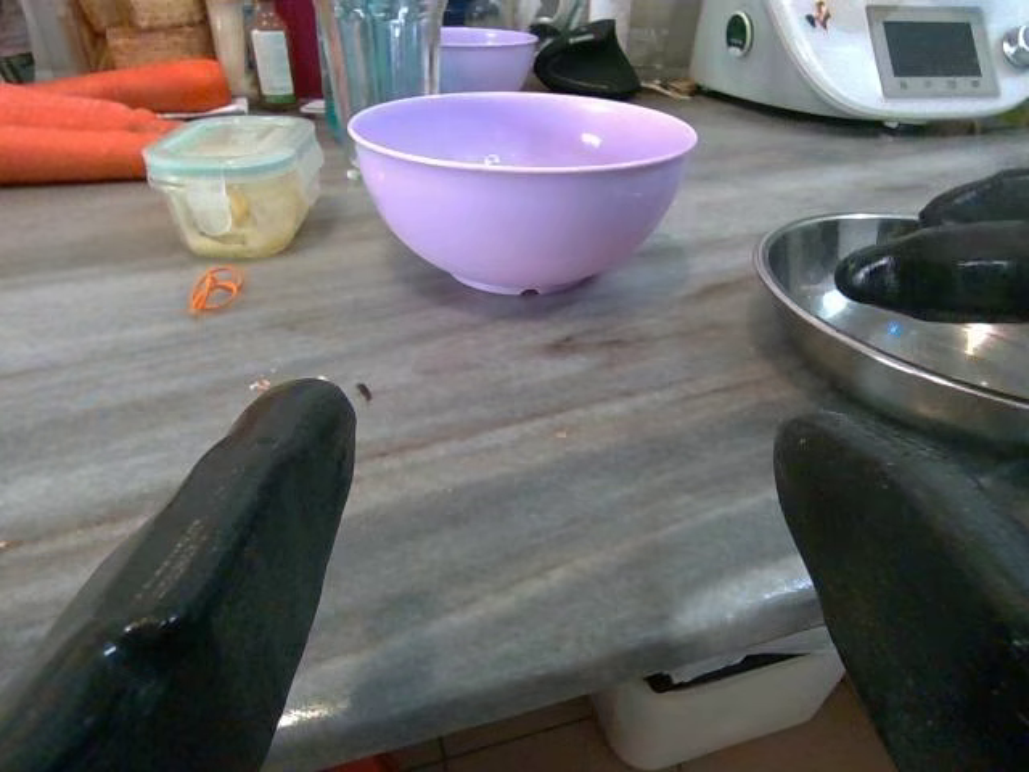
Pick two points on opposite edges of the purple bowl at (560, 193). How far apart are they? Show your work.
Physical span ≈ 11.6 cm
Endpoints: (368, 193), (676, 193)
Span in pixels = 676 − 368 = 308 px
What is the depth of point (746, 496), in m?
0.176
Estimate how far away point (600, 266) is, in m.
0.253
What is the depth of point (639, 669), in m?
0.139
